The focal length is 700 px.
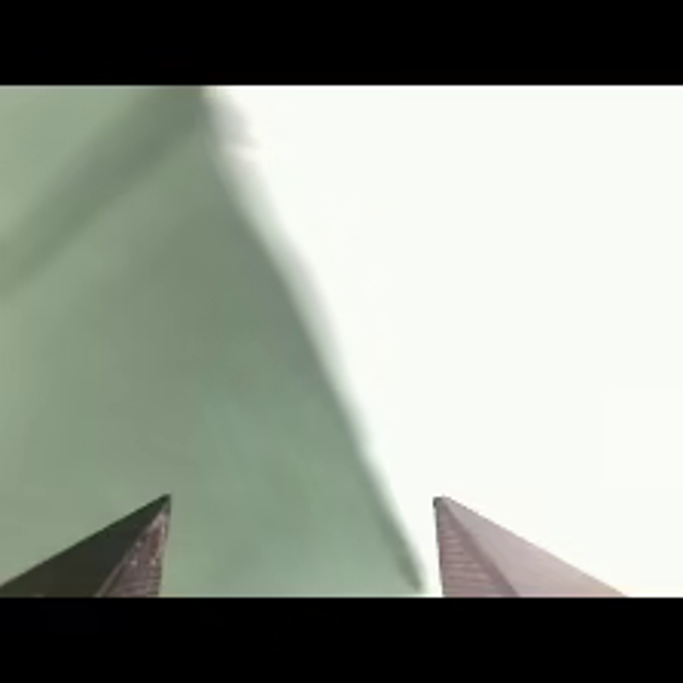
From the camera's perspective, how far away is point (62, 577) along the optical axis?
13.9cm

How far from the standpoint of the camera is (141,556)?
0.166 meters

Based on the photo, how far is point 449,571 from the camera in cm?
18.3

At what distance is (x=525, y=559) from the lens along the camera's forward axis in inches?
5.88

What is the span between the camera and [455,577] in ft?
0.583

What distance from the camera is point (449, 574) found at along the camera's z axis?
183 mm
